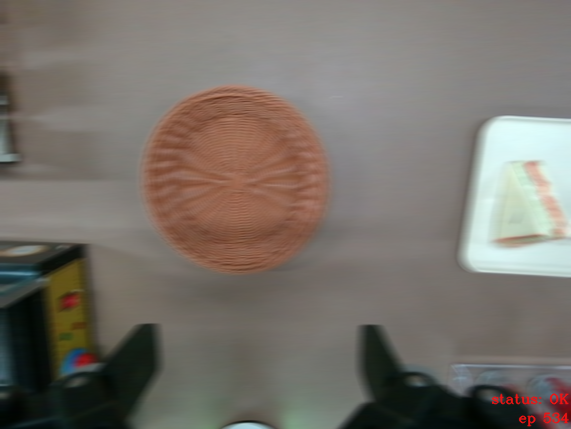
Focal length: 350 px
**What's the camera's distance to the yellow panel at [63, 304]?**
The camera sees the yellow panel at [63, 304] at a depth of 22.5 inches.

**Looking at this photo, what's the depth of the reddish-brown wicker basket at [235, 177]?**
The distance from the camera to the reddish-brown wicker basket at [235, 177] is 23.0 inches.

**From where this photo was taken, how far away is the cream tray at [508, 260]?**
In camera coordinates, the cream tray at [508, 260] has a depth of 23.9 inches.

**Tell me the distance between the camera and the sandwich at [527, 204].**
The sandwich at [527, 204] is at a depth of 20.6 inches.

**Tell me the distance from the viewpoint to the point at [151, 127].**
The distance from the camera to the point at [151, 127] is 22.8 inches.

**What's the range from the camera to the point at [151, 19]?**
The camera depth at the point at [151, 19] is 21.5 inches.

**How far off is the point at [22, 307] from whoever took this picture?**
Relative to the camera, the point at [22, 307] sits at a depth of 19.9 inches.

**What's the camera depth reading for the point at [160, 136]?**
From the lens, the point at [160, 136] is about 21.1 inches away.

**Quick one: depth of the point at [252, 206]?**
The camera is separated from the point at [252, 206] by 23.3 inches.

